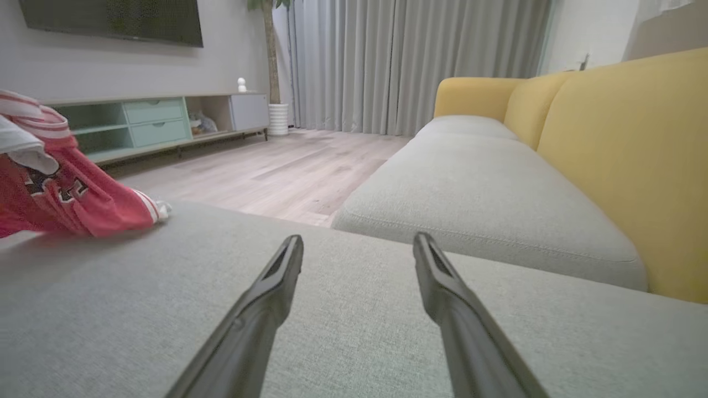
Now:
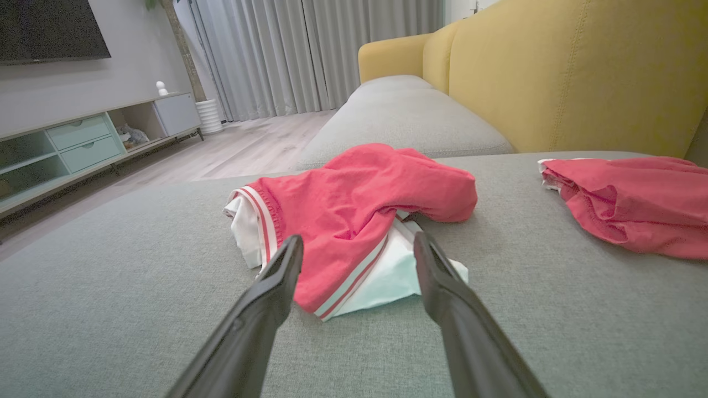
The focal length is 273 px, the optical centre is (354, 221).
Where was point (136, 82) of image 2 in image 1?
[221, 75]
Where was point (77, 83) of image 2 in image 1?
[166, 65]
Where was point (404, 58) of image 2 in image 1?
[487, 99]
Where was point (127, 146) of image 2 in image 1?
[195, 132]
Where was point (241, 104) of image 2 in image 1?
[311, 113]
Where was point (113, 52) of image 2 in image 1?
[206, 44]
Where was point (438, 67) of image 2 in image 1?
[529, 117]
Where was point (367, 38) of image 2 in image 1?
[451, 72]
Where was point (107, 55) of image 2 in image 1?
[200, 45]
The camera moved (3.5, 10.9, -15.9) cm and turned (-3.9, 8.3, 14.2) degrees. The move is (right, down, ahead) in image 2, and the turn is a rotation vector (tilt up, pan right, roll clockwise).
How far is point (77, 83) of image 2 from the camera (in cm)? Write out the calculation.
Match in image 1: (166, 65)
Lens distortion: too large to triangulate
Depth ≈ 203.1 cm
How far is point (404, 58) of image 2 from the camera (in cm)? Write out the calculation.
Match in image 1: (487, 99)
Lens distortion: small
With the camera's turn undone = (487, 99) rotated by (3.9, -8.3, -14.2) degrees = (410, 59)
Shift in x = 410 - 404 = 6 px, too small to triangulate
Depth ≈ 255.1 cm
